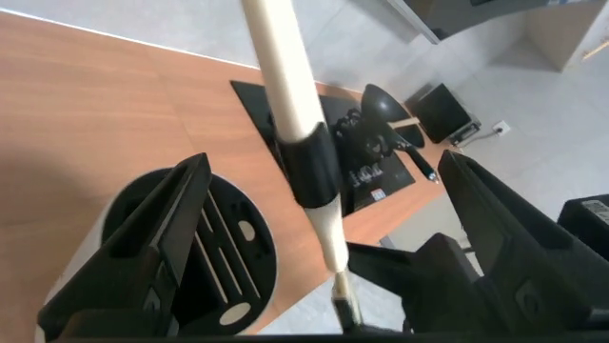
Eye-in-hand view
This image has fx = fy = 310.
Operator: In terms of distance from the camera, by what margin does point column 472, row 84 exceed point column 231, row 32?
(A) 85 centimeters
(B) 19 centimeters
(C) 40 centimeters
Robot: (A)
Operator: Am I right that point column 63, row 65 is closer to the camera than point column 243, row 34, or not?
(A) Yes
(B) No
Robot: (A)
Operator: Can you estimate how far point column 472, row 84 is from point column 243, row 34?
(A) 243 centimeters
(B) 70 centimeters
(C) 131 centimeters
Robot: (C)
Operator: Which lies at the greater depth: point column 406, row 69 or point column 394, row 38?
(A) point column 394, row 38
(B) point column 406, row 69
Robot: (B)
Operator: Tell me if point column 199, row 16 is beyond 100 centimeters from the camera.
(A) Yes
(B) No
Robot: (B)
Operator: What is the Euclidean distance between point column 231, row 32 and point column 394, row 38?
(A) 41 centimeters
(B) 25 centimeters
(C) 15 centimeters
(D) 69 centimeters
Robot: (D)
